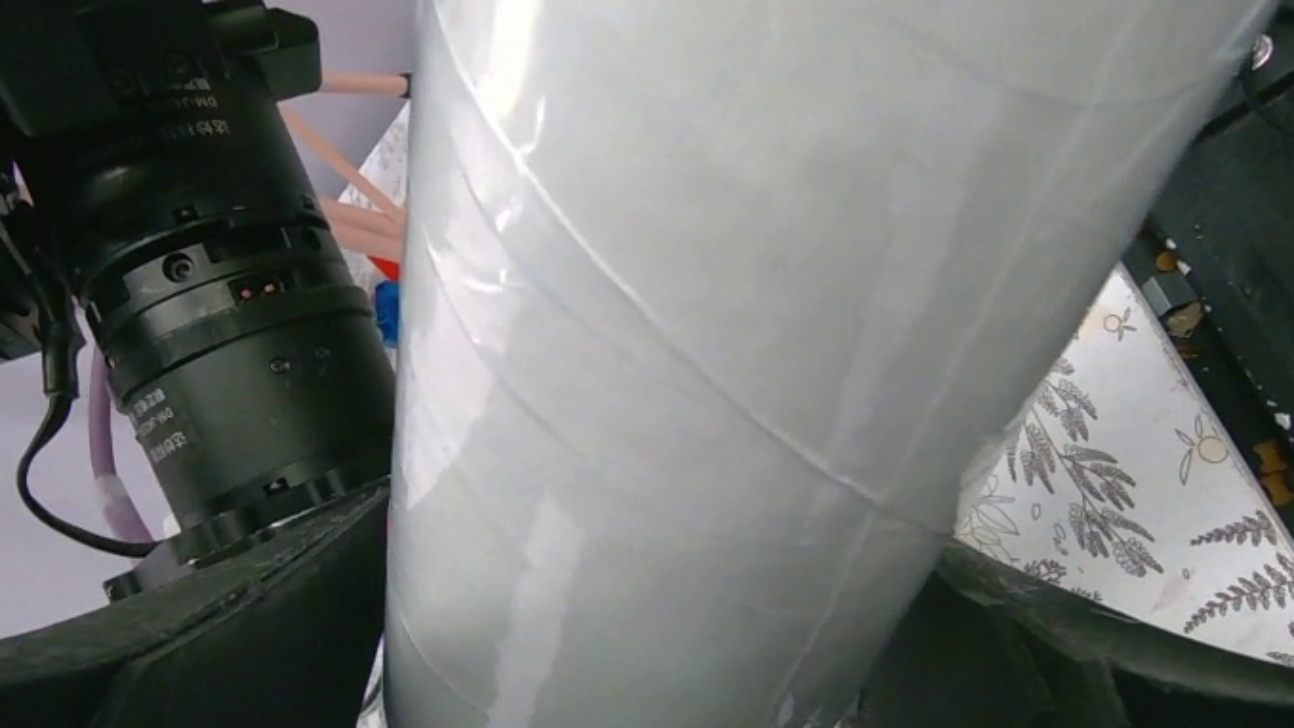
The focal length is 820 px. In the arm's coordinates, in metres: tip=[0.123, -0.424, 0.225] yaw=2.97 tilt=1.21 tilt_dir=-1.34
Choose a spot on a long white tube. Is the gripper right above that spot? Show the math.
Long white tube: pixel (791, 166)
Where the gripper would land: (1036, 534)
Gap right in the picture: about 0.079 m (measured in the arm's xy plane; from this camera angle, the point appears left of the landing spot)
Gap up in the picture: about 0.021 m
Picture right, in the arm's axes = (cos(yaw), sin(yaw)) = (cos(2.97), sin(2.97)) = (-0.985, 0.171)
Picture up, in the arm's axes = (-sin(yaw), cos(yaw)) = (-0.171, -0.985)
Move = gap right * picture right + gap up * picture up = 0.079 * (-0.985, 0.171) + 0.021 * (-0.171, -0.985) = (-0.081, -0.007) m
New position = tip + move = (0.123, -0.424) + (-0.081, -0.007) = (0.042, -0.431) m
Length of the move = sqrt((-0.081)^2 + (-0.007)^2) = 0.081 m
Lined up (within 0.02 m)? 0.081 >= 0.02, so no
